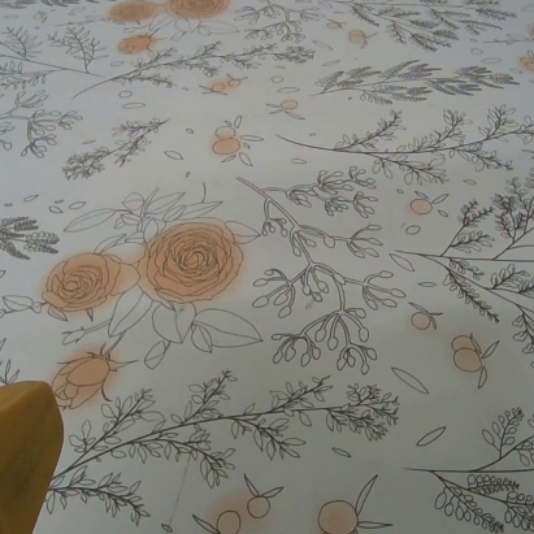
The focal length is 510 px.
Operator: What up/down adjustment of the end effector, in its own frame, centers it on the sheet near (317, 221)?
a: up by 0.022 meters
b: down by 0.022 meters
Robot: b
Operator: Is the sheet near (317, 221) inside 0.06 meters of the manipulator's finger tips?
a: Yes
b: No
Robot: b
